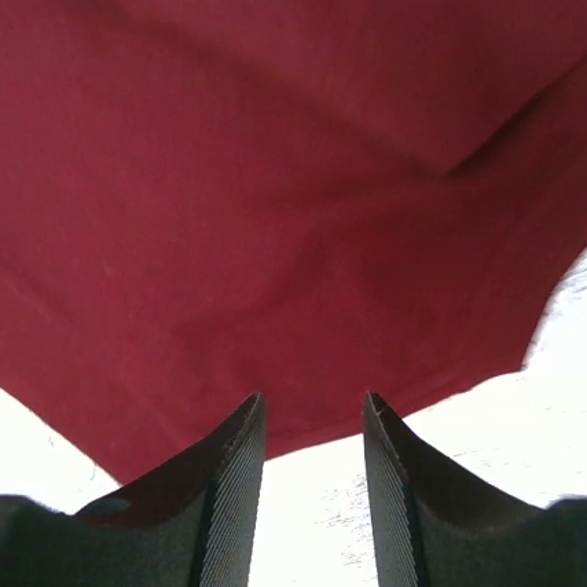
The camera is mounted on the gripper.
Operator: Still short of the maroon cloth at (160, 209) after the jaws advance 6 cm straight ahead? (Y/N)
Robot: Y
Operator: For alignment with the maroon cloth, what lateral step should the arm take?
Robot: 6.2 cm left
